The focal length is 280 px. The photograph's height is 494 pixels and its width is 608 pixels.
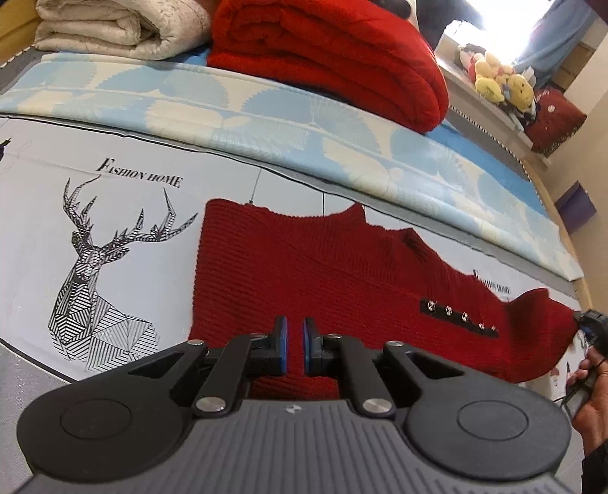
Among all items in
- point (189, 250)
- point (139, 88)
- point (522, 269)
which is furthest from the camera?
point (522, 269)

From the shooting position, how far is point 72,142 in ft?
0.958

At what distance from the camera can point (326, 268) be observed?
310 mm

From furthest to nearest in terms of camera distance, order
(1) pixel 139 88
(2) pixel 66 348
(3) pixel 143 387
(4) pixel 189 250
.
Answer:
(1) pixel 139 88
(4) pixel 189 250
(2) pixel 66 348
(3) pixel 143 387

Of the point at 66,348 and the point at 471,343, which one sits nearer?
the point at 66,348

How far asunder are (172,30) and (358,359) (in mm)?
599

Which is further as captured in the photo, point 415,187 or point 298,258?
point 415,187

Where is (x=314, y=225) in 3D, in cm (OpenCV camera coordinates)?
(2.1, -3.3, 33.2)

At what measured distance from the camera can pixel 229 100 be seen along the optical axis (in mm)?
445

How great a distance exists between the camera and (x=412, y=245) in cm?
37.9

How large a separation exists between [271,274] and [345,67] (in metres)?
0.467

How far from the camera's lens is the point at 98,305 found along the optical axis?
218mm

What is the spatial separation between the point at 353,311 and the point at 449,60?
1771mm

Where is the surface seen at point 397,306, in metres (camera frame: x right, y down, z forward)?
(0.121, 0.064, 0.321)

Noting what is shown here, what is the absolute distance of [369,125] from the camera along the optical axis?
533 mm

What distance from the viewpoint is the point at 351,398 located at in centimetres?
6.4

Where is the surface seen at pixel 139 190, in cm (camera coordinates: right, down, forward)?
(-18.8, -7.5, 29.4)

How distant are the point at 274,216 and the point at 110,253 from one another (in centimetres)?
18.6

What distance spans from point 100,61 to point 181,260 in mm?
543

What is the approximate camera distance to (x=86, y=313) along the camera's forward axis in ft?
0.687

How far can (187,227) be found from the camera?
0.970ft

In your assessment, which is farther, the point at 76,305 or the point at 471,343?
the point at 471,343

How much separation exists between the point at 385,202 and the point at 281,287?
0.845 ft
